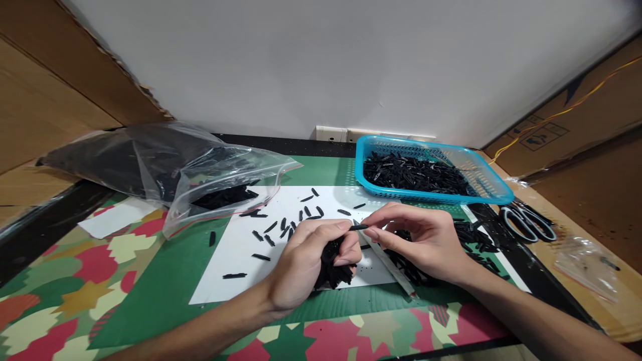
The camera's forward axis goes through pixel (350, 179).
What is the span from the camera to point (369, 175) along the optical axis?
1.085 ft

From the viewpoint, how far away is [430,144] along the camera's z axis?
40.5cm

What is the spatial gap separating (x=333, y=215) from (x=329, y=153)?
8.46 inches

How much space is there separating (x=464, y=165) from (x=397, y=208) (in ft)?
1.103

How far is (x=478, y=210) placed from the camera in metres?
0.342

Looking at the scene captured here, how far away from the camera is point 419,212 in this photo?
172 mm

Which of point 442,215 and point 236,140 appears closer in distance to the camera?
point 442,215

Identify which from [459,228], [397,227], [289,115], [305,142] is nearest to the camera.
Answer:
[397,227]

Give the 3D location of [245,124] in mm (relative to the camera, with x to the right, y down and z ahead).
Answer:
(-254, -178, 389)

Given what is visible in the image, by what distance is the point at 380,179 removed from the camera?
0.317 m

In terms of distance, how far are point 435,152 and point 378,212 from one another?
33.0cm

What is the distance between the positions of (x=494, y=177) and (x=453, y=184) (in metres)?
0.076

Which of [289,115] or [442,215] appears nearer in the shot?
[442,215]

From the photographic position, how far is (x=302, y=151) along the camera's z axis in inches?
15.72

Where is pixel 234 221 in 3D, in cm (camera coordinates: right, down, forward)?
(-18.0, 8.7, 24.8)

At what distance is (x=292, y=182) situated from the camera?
32.5cm

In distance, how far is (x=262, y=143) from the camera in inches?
15.97

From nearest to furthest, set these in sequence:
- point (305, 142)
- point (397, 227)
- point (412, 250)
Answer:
point (412, 250) → point (397, 227) → point (305, 142)

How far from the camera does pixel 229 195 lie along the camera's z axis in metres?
0.257

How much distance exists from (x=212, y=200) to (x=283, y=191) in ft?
0.340

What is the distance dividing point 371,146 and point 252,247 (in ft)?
1.134

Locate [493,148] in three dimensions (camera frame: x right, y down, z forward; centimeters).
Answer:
(44.4, -12.7, 50.1)

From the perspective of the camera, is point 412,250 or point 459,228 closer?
point 412,250
